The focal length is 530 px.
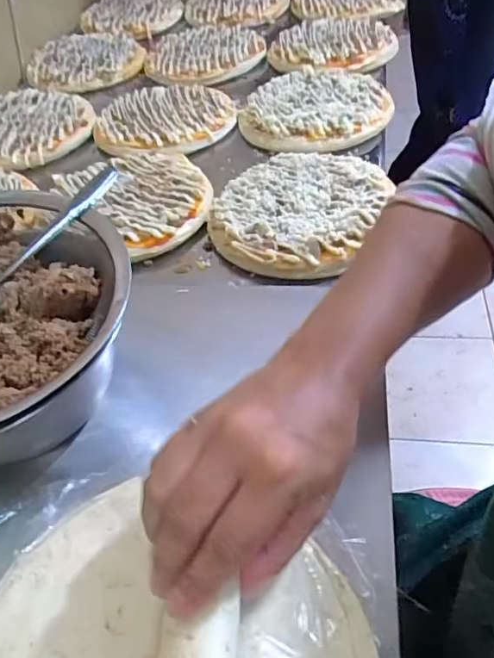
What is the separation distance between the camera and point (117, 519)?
0.286 meters

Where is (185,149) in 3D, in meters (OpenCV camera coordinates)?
(-0.078, -0.228, 0.676)

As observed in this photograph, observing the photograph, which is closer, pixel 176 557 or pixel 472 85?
pixel 176 557

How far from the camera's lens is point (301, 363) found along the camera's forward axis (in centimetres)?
26.3

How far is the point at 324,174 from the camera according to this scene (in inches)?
22.90

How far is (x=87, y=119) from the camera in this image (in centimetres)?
75.2

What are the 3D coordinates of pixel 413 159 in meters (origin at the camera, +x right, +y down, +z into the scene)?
(0.367, -0.374, 1.175)

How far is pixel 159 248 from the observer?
551 mm

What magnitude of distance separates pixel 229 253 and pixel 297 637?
1.209 ft

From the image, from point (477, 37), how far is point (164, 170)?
778mm

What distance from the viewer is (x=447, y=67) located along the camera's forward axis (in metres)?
1.074

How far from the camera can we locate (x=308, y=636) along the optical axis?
0.783 feet

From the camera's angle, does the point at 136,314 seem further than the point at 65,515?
Yes

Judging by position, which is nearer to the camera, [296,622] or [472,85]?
[296,622]

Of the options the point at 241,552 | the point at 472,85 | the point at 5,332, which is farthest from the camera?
the point at 472,85

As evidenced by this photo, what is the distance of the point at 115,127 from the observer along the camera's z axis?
2.400 ft

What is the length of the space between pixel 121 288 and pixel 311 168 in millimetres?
327

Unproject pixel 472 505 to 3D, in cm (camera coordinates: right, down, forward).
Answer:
(19.0, 14.9, 44.7)

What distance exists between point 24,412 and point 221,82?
698 millimetres

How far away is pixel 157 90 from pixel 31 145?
0.691 ft

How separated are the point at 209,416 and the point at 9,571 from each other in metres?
0.141

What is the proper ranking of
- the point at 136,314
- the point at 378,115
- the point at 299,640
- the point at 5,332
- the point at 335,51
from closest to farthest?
the point at 299,640, the point at 5,332, the point at 136,314, the point at 378,115, the point at 335,51

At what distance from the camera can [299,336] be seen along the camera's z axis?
282 mm
